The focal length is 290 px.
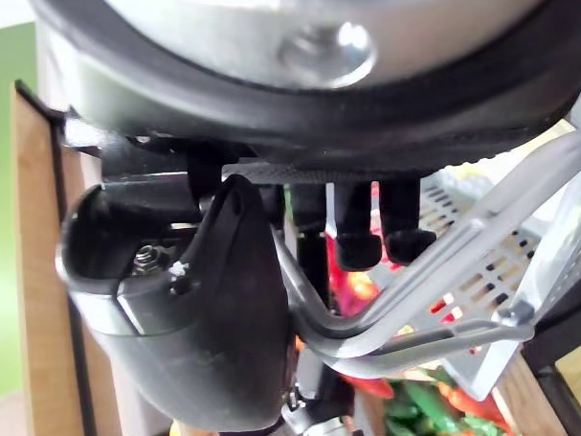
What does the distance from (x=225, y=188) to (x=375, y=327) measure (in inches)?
2.21

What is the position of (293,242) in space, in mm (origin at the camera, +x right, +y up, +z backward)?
(1, -11, -128)

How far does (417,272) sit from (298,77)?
6.1 centimetres

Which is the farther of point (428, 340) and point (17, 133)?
point (17, 133)

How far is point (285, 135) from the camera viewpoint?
0.049 m

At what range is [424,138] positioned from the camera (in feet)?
0.167

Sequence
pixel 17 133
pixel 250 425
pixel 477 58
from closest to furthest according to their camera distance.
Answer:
1. pixel 477 58
2. pixel 250 425
3. pixel 17 133

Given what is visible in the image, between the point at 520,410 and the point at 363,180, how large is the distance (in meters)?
0.439

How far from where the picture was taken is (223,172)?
0.083 metres

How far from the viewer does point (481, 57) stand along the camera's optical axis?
0.043m

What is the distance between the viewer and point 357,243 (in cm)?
12.9

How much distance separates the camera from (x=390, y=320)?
0.079 metres

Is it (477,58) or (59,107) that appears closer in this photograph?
(477,58)

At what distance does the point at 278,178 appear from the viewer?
0.299ft

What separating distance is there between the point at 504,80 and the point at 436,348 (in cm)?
8.8

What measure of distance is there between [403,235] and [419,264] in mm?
55

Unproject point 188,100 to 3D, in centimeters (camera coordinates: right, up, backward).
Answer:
(-1.6, 1.8, -4.5)

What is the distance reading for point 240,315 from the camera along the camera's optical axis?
0.062 m

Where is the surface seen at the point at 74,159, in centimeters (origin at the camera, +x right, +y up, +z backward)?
(-63.1, 17.0, -86.3)

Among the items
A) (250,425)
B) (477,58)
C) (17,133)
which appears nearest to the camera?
(477,58)

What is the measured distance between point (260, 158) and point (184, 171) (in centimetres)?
1.9

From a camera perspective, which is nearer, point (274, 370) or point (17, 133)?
point (274, 370)

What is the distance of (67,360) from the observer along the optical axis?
63.2 centimetres
